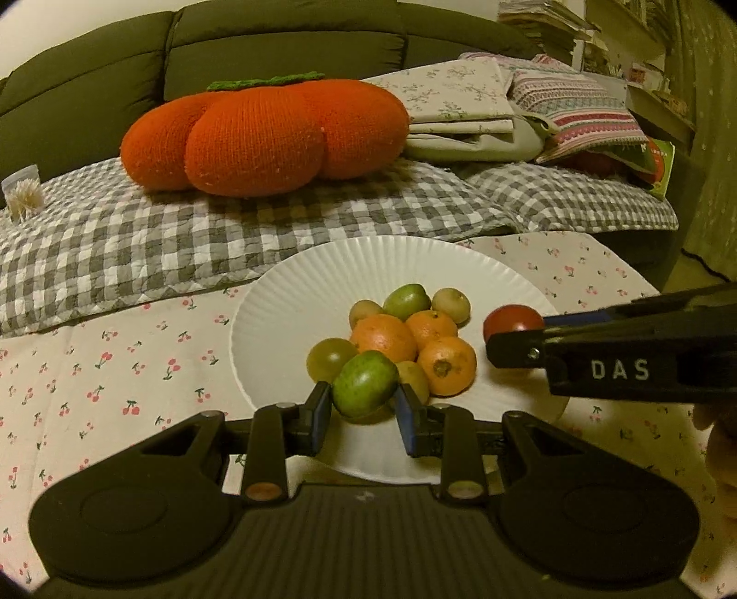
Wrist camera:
The white ribbed plate near <286, 295> sits 23 centimetres from the camera.
The orange knitted pumpkin cushion near <267, 134> sits 25 centimetres from the camera.
The tomato near <512, 321> and the green fruit near <365, 384> are 9 centimetres apart.
